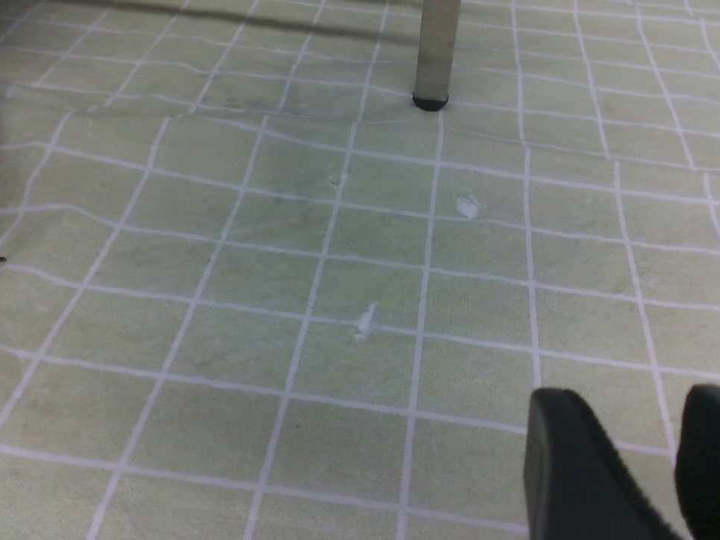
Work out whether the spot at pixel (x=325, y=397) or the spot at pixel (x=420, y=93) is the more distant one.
the spot at pixel (x=420, y=93)
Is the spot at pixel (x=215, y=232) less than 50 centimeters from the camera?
yes
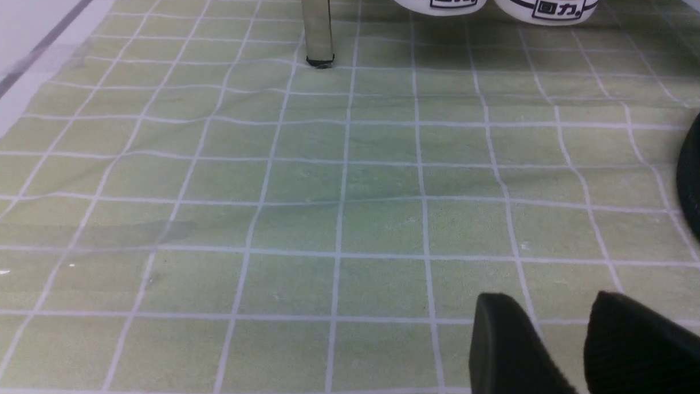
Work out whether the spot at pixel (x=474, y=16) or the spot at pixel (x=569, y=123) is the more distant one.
the spot at pixel (x=474, y=16)
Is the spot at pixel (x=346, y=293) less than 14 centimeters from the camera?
no
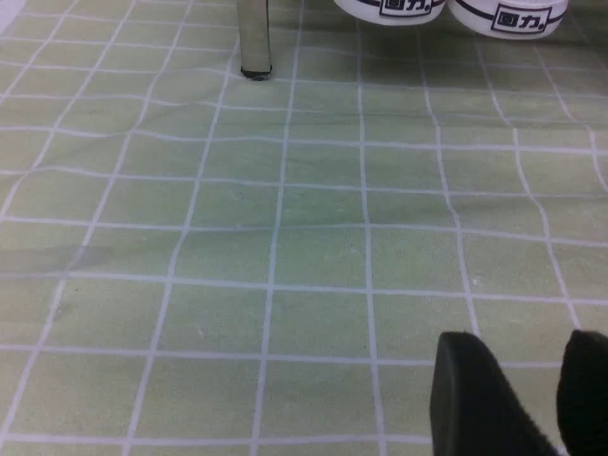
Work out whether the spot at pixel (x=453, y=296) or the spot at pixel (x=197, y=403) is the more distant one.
the spot at pixel (x=453, y=296)
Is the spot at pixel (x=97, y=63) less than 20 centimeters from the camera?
no
